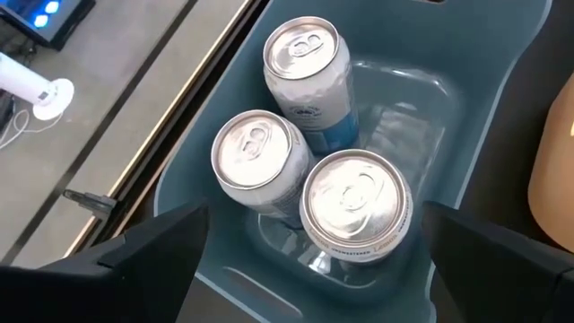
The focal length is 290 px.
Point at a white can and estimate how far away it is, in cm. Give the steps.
Location: (262, 156)
Opposite edges: (247, 205), (286, 120)
Size in the image = sqrt((286 - 247)**2 + (205 - 120)**2) = 94 px
Real size ~ 5.8 cm
Depth = focal length * real size / size in the image = 290 * 5.8 / 94 = 17.9 cm
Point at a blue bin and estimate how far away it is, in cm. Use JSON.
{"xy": [437, 50], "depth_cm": 26.7}
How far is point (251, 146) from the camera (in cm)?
18.5
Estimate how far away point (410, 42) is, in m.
0.278
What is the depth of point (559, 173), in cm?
20.3
